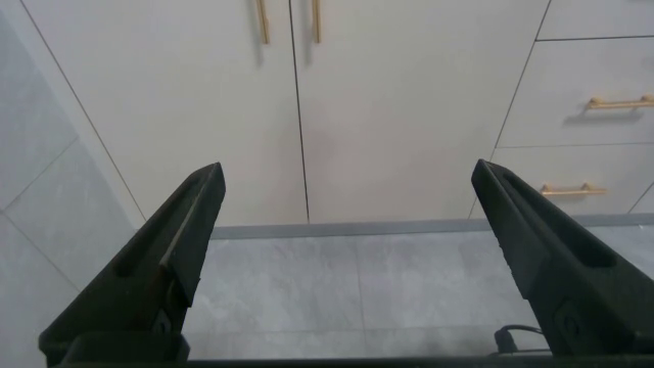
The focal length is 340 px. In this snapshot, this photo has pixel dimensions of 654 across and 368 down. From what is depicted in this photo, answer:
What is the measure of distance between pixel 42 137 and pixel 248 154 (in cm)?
34.8

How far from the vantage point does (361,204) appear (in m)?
0.818

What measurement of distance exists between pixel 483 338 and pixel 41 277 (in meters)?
0.877

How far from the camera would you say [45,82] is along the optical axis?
55.3 cm

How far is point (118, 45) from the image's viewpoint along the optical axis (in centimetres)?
52.7

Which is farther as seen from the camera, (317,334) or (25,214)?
(317,334)

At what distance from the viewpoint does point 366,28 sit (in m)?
0.533

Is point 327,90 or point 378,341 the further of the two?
point 378,341

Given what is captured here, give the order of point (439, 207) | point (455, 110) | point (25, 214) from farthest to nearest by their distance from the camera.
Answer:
point (439, 207) → point (455, 110) → point (25, 214)

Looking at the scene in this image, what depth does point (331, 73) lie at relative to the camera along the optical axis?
22.92 inches

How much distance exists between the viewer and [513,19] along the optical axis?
1.758ft

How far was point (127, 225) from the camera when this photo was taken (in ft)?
2.559

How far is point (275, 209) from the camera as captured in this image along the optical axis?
80.8 centimetres

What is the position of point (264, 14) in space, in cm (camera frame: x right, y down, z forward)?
(-9.5, -26.2, 49.4)

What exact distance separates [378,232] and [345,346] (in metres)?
0.330

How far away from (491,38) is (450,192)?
1.183 feet

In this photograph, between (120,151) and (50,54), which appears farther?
(120,151)

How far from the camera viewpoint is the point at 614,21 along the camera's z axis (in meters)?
0.550

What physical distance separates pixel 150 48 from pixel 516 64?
630 millimetres

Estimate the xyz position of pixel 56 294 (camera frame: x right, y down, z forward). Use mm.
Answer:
(-471, 184, 566)

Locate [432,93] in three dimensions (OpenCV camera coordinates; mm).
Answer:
(198, -179, 619)

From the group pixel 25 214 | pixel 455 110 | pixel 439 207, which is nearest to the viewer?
pixel 25 214

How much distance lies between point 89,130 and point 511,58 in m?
0.791
